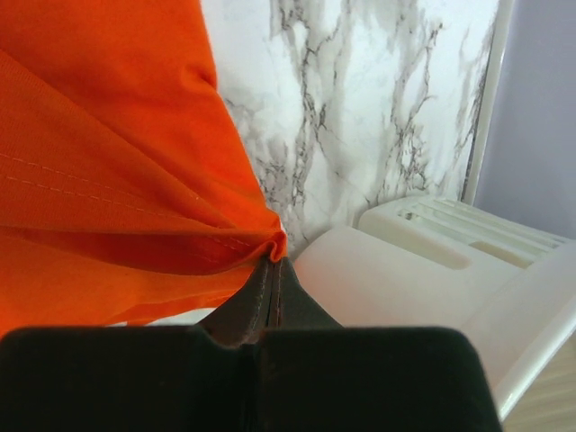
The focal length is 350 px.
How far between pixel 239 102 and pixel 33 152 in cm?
9.9

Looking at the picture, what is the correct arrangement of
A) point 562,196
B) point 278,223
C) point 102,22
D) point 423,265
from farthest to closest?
1. point 562,196
2. point 278,223
3. point 423,265
4. point 102,22

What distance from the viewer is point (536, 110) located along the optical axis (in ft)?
1.137

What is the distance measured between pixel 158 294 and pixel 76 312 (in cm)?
4.0

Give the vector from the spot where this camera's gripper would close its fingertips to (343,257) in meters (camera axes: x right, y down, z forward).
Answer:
(0.042, 0.008, 0.095)

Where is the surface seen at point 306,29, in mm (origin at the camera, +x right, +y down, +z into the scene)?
(9, -106, 197)

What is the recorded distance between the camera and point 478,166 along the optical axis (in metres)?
0.404

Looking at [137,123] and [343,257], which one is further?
[343,257]

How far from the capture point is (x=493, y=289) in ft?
0.620

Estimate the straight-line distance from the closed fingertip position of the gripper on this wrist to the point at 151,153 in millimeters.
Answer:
82

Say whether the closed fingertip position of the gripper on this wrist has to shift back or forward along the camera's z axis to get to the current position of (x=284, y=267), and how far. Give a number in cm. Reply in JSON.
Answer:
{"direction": "back", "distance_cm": 2.0}

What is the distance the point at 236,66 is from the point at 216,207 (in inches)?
2.97

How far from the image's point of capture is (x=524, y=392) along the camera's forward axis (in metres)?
0.145

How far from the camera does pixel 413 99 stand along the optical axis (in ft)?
0.916

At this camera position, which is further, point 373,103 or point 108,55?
point 373,103

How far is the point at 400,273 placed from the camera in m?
0.217

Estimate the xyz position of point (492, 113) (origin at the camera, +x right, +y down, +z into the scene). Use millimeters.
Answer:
(213, -110, 369)

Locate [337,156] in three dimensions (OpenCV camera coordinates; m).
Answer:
(0.034, -0.045, 0.256)

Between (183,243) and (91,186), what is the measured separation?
0.049 m

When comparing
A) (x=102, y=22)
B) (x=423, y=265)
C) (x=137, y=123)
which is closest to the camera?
(x=102, y=22)

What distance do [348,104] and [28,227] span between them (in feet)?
0.640

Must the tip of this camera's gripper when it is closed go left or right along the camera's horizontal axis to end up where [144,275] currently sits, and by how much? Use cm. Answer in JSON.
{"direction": "left", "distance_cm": 7.2}

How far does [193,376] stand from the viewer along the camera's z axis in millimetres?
36

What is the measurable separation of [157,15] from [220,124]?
5.6cm

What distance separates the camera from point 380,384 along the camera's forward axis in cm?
3.0

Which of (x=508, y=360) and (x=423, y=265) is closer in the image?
(x=508, y=360)

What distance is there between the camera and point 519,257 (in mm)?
214
